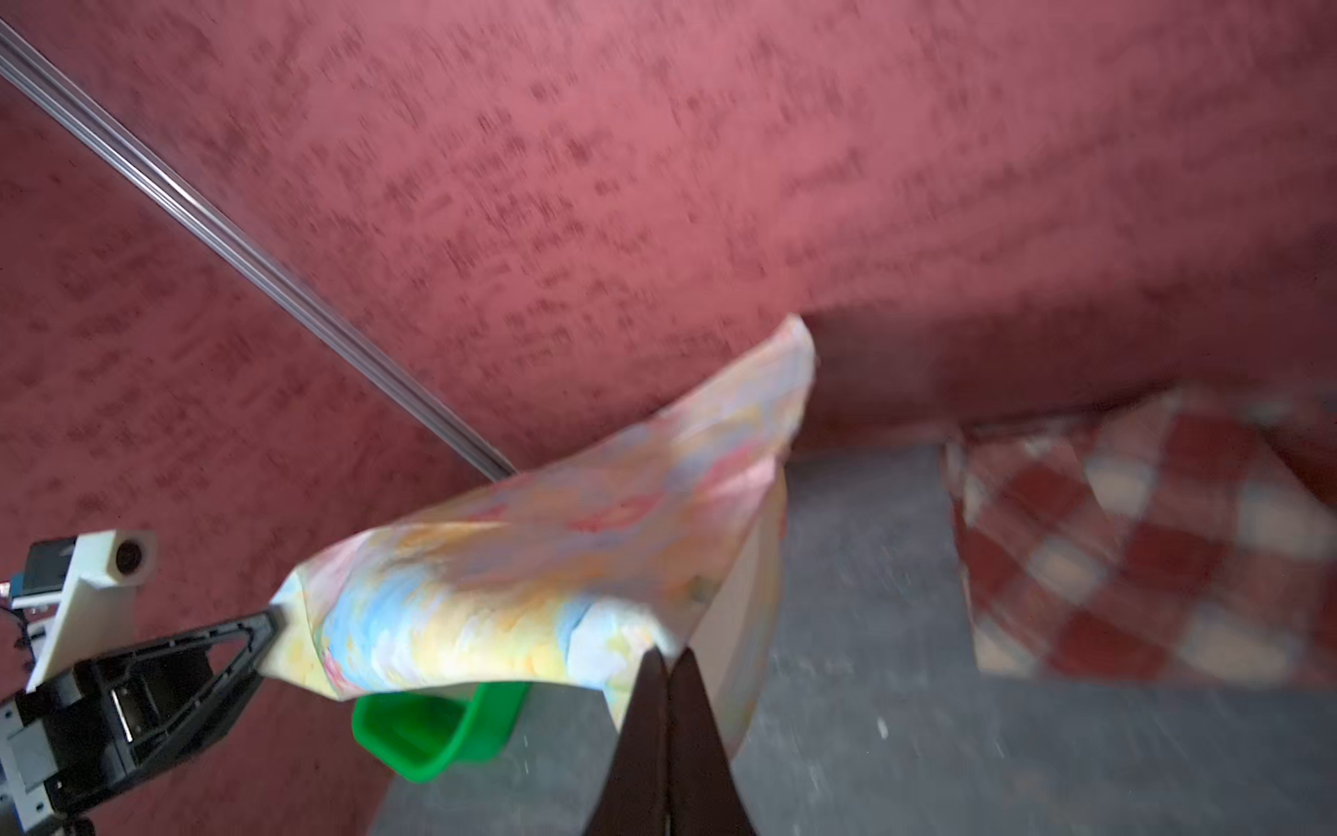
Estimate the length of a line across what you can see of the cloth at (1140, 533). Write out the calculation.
Physical span ≈ 20.6 cm
Edges: (1140, 403), (1140, 680)
Apparent span = 680 − 403 = 277 px
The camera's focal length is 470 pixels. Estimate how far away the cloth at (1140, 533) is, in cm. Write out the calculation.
Distance from the camera = focal length × physical span / apparent span = 470 × 20.6 / 277 = 35.0 cm
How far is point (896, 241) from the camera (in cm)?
40.8
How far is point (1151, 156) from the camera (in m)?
0.32
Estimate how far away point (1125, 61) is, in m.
0.29
